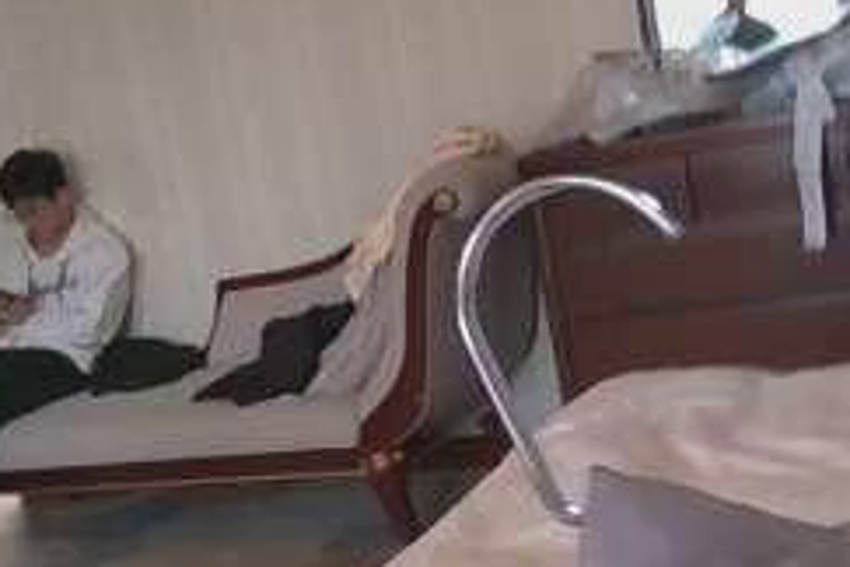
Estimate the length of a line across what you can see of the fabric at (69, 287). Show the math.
Real span ≈ 47.6 cm
Edges: (53, 353), (89, 211)
Span in pixels = √((89 − 53)² + (353 − 211)²) = 146 px
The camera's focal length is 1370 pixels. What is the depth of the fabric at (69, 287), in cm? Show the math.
Depth = focal length × real span / span in pixels = 1370 × 47.6 / 146 = 446.7 cm
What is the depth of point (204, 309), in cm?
435.1
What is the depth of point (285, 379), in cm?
356.1
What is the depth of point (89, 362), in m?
4.310
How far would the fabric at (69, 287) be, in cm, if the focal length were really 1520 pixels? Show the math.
Depth = focal length × real span / span in pixels = 1520 × 47.6 / 146 = 495.6 cm
